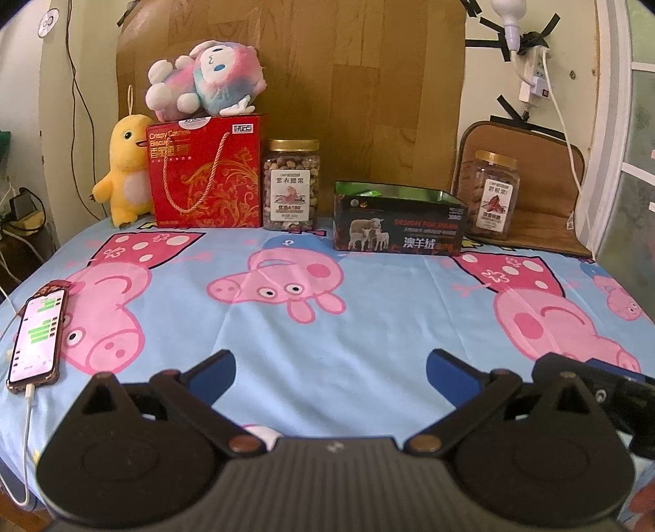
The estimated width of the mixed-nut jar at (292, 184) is 0.088 m.
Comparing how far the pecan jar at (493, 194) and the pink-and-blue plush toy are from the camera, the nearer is the pink-and-blue plush toy.
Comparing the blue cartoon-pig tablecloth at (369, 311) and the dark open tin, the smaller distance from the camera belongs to the blue cartoon-pig tablecloth.
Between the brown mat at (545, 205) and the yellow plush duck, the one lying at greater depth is the brown mat.
